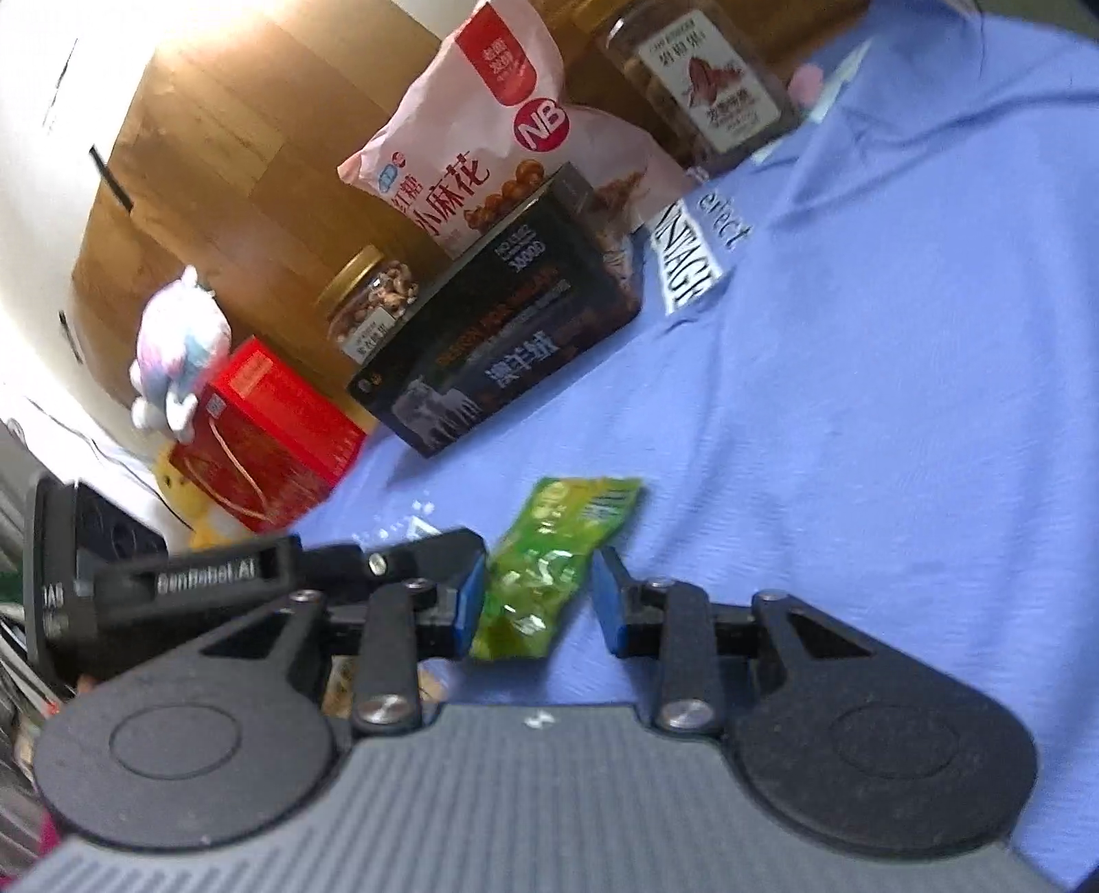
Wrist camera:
Which way along the image's horizontal axis does the plush toy need to go to meet the pink snack bag at (468, 138)? Reply with left or right. Answer: right
Relative to the pink snack bag at (468, 138), which way is the red carton at (268, 426) in the photo: right or left? Answer: left
Can you confirm whether the box at (509, 344) is wider than 20 cm? Write 1 for yes and 0 for no. Answer: 0
Keeping the box at (509, 344) where it is, which way must the red carton at (268, 426) be moved to reach it, right or left? Answer: right
